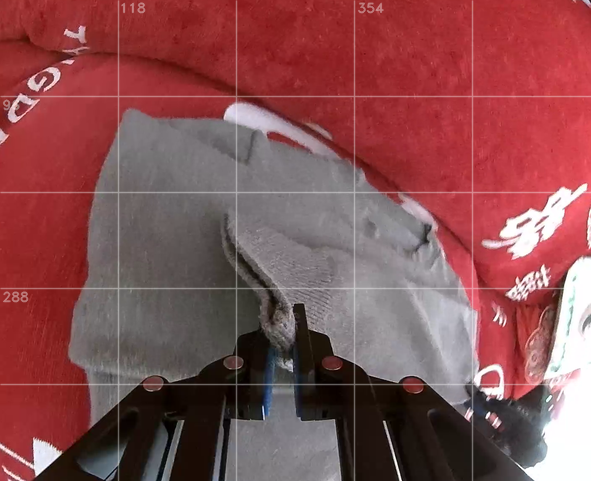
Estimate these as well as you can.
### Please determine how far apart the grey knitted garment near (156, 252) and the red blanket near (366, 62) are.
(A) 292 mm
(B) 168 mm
B

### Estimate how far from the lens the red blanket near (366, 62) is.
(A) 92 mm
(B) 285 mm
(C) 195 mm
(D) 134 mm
D

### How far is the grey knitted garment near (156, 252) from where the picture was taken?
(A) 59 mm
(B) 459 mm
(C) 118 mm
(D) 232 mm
C

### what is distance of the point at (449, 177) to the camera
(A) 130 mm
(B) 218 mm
B

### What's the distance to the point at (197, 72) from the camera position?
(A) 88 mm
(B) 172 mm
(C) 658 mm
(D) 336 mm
B

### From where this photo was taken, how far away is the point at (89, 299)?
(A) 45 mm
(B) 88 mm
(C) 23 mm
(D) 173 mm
B

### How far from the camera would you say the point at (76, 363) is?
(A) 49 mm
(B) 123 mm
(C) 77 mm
C

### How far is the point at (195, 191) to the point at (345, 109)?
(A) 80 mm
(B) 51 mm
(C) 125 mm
C

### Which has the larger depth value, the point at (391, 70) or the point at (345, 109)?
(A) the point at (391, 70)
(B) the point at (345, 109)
B

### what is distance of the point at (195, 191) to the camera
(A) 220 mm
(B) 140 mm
B

